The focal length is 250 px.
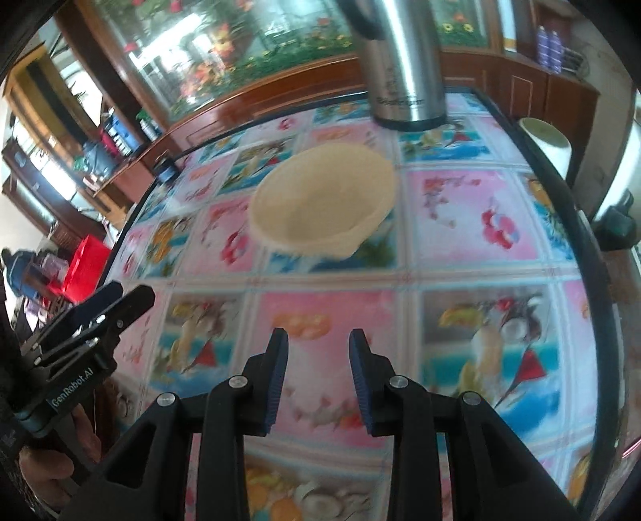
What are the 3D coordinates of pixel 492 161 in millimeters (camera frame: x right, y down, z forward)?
(215, -136, 227)

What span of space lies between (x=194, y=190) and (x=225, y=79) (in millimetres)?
956

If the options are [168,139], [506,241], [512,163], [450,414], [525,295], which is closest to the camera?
[450,414]

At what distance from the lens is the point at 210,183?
1.309 ft

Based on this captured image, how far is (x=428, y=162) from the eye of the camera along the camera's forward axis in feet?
0.842

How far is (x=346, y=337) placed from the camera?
0.620 ft

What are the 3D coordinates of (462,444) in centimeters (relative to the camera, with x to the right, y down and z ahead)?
(4.2, 5.0, 4.9)

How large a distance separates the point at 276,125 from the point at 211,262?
0.322 metres

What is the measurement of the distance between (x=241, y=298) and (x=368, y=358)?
0.584ft

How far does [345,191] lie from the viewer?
268mm

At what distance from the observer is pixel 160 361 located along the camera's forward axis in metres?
0.237

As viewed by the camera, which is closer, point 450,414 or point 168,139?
point 450,414

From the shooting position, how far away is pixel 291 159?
25.6 cm

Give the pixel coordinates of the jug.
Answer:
(401, 60)

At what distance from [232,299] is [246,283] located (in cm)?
2.3

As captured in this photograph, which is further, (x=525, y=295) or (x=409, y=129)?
(x=409, y=129)

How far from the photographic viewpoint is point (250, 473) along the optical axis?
0.150 metres

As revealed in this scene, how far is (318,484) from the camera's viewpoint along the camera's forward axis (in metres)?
0.134
